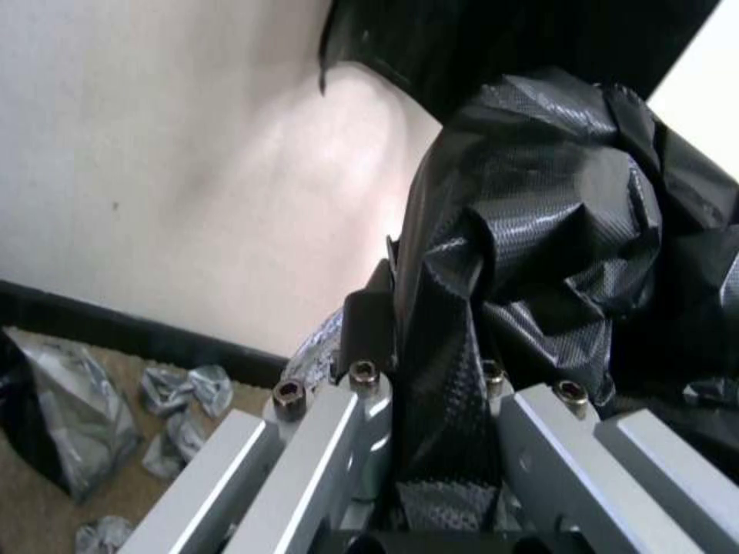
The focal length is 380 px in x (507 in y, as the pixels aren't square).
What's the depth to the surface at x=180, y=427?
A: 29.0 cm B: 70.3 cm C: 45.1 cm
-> C
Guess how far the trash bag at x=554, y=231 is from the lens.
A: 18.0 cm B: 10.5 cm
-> B
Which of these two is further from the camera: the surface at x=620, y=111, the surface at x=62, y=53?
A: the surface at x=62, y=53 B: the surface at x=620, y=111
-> A
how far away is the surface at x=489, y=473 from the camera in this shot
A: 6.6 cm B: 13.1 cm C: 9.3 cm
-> C
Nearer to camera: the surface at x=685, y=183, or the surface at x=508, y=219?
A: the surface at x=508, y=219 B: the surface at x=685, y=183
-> A
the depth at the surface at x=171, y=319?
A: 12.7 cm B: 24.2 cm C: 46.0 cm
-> C
